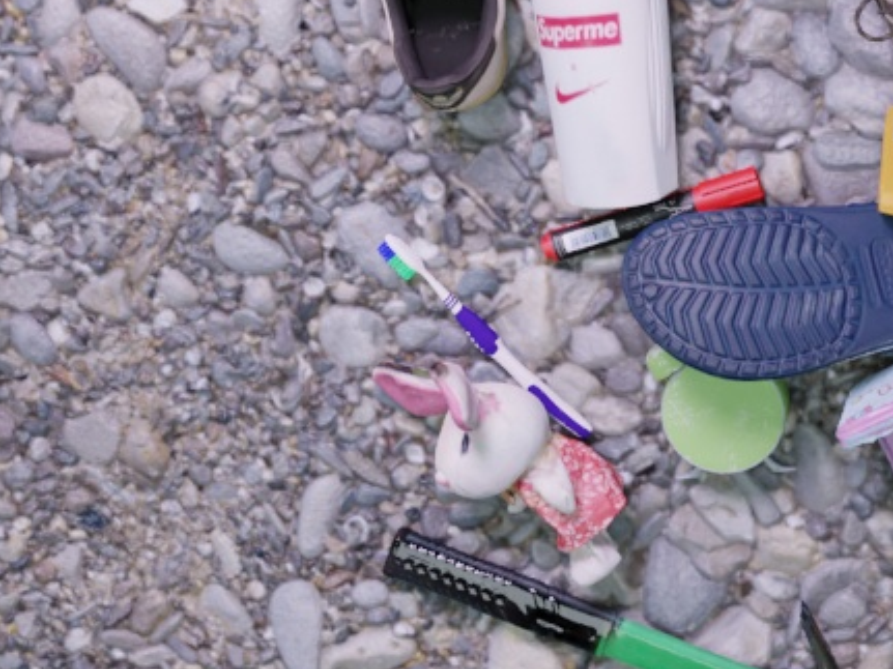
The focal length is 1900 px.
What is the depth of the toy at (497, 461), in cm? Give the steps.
Opposite edges: (372, 374), (618, 558)
Physical size ≈ 19.6 cm
Size in pixels = √((618 - 372)² + (558 - 374)²) = 307 px
Distance from the camera = focal length · physical size / size in pixels = 1900 · 19.6 / 307 = 121.3 cm
